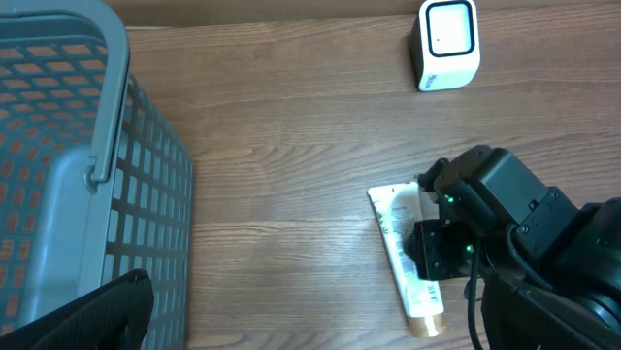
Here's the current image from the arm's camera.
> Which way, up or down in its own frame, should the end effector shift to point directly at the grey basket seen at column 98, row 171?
down
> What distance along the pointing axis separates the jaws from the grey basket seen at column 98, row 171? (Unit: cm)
13.4 centimeters
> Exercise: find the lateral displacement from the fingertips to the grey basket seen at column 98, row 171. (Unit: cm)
15.5 centimeters to the left
